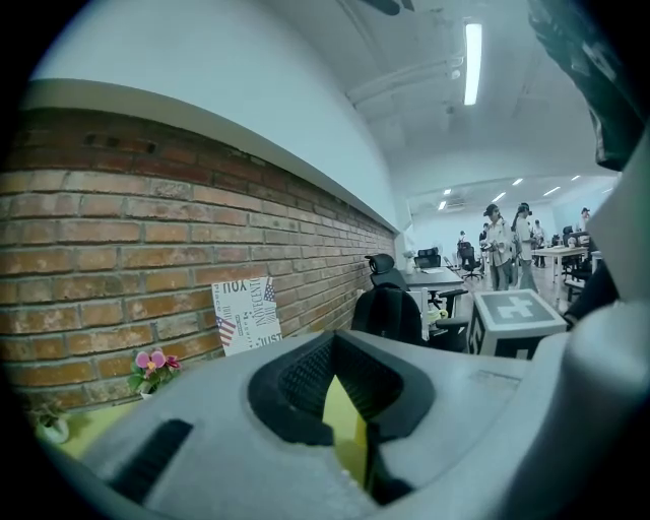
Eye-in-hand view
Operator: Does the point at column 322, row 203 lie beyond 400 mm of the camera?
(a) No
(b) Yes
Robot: b
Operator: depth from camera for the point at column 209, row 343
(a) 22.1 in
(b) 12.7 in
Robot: b
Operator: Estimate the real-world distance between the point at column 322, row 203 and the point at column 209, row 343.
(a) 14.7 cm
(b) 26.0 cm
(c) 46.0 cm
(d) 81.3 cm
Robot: d
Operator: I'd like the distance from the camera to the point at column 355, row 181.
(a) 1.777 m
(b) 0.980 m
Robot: b
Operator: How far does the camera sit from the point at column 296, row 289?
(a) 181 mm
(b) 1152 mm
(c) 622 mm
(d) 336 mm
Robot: c
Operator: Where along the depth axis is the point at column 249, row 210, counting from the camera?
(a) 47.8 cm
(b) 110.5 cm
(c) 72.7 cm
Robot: a
